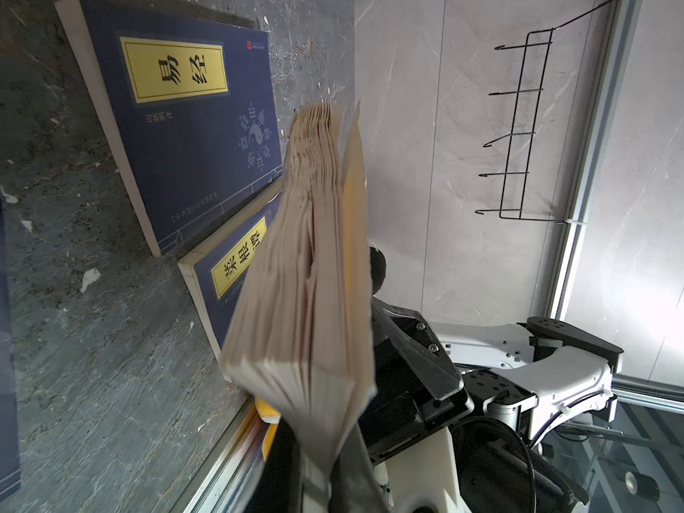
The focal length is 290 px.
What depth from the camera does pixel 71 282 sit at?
14.3cm

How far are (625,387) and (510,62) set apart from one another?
2.433 ft

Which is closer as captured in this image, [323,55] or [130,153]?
[130,153]

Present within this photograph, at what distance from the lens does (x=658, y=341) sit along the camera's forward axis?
0.724 m

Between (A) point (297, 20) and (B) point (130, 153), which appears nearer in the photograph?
(B) point (130, 153)

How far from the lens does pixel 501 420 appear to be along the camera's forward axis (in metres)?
0.287

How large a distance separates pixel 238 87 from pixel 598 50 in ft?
2.252

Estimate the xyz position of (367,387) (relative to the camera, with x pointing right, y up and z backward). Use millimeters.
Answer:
(6, -29, -71)

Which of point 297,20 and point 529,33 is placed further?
point 529,33

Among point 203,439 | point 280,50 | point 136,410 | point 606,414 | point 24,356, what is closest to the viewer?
point 24,356

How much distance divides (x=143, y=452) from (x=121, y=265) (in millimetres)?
127

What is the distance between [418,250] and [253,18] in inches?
24.85

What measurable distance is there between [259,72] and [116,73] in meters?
0.152

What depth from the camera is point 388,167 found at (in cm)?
74.5

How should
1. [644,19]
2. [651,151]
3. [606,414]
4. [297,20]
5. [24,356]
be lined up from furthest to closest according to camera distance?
[651,151] → [644,19] → [606,414] → [297,20] → [24,356]

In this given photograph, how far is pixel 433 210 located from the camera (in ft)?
2.466

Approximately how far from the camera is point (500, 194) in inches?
27.50

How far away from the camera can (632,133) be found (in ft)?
1.980

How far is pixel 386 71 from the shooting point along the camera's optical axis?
2.209 feet

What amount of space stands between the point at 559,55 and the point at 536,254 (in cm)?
38.5

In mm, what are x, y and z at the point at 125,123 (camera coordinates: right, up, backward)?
(-122, 70, -153)

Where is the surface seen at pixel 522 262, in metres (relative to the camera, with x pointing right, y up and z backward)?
(0.426, -0.012, -0.740)

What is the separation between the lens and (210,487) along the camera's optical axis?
0.898 ft
